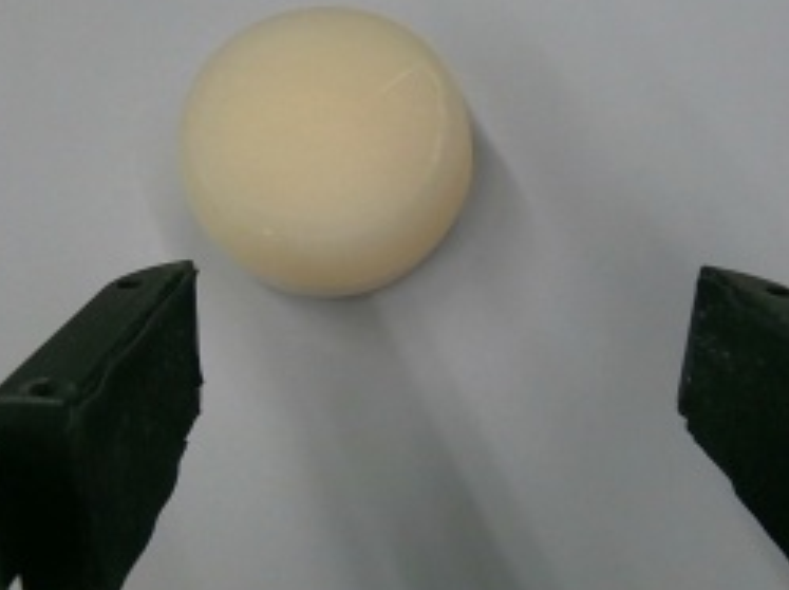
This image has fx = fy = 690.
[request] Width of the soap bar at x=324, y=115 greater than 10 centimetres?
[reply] No
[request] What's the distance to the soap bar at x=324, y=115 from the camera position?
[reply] About 14.5 centimetres
